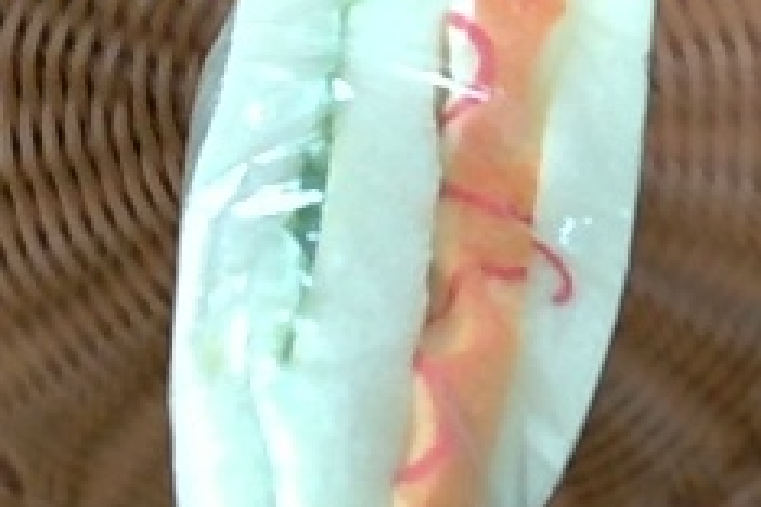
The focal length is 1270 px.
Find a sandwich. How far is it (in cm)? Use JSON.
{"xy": [411, 274], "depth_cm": 12.9}
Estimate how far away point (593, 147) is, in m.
0.138
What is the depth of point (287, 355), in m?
0.125
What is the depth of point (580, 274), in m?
0.134
